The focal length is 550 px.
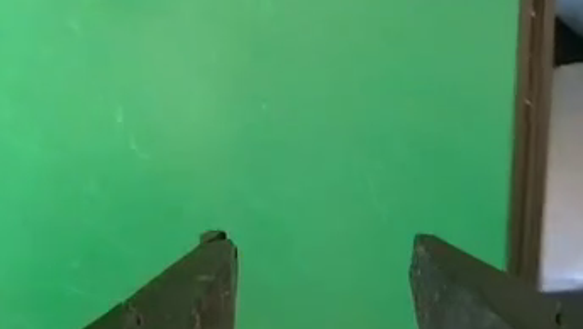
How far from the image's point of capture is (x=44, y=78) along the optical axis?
0.207 metres

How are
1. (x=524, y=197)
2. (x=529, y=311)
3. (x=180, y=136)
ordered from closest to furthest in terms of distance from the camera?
(x=529, y=311) < (x=180, y=136) < (x=524, y=197)

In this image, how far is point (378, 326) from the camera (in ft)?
0.816

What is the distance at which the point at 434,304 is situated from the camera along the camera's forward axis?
0.310 feet

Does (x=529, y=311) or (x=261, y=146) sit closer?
(x=529, y=311)

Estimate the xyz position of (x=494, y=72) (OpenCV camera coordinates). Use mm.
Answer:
(97, -44, 264)

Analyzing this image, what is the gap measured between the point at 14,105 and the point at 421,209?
0.177 meters

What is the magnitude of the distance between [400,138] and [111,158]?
126 mm

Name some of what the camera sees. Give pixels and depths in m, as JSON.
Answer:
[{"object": "dark frame rail", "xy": [536, 105], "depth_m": 0.270}]

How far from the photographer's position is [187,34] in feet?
0.729

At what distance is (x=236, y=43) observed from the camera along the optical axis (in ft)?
0.748

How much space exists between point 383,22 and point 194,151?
10.3 centimetres

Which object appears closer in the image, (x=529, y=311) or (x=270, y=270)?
(x=529, y=311)

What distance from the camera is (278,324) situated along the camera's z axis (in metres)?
0.235

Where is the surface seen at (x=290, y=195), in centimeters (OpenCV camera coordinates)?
(-0.1, 1.3, 23.6)

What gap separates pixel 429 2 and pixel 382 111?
0.184 feet

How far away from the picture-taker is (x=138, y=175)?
0.217 m

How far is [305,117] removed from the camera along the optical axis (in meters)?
0.237
